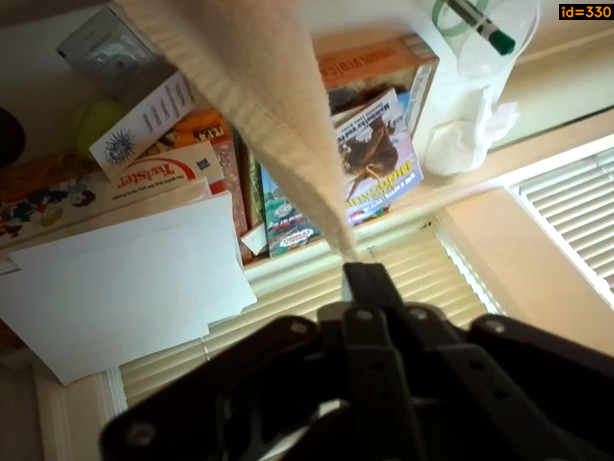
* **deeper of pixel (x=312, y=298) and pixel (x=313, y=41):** pixel (x=312, y=298)
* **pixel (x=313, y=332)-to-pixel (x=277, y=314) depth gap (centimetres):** 60.8
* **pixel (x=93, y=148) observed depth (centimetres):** 42.4
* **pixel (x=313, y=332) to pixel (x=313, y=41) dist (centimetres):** 46.6
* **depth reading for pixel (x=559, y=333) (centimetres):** 71.5
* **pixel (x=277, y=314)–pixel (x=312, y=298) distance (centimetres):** 6.2
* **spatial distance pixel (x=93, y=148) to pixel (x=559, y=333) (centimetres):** 68.0
